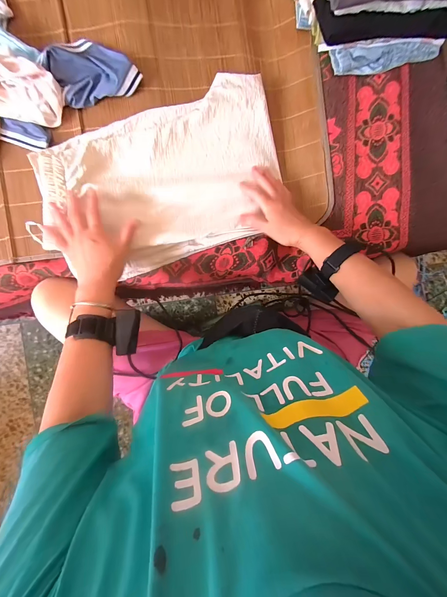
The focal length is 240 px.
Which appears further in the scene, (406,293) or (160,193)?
(160,193)

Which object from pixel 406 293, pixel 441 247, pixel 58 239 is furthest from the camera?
pixel 441 247

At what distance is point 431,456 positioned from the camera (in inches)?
6.44

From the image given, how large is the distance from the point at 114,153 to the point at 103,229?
0.158 m

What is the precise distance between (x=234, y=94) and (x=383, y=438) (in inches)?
22.62

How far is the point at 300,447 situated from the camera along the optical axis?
0.182 m

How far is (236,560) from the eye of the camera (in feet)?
0.423

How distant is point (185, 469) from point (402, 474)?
0.147 metres

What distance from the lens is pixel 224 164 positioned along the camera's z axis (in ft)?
1.564

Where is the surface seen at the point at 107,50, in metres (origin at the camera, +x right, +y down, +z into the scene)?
(-0.213, -0.454, 0.447)

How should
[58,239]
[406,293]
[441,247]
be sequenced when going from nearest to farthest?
[406,293]
[58,239]
[441,247]

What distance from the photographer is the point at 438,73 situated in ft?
1.629

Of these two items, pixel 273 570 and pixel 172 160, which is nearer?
pixel 273 570

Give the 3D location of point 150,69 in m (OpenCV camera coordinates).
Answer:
(-0.140, -0.440, 0.468)

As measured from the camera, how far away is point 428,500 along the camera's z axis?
139 millimetres

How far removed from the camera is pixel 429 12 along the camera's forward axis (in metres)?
0.422

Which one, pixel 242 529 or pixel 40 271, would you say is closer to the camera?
pixel 242 529

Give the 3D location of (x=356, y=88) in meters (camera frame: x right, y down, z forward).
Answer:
(0.263, -0.415, 0.482)

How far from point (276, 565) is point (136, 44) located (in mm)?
729

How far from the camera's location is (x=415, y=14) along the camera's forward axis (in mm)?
426

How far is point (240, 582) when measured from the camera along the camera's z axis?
0.121 meters

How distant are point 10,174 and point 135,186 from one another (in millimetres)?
238

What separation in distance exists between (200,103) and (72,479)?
59.3cm
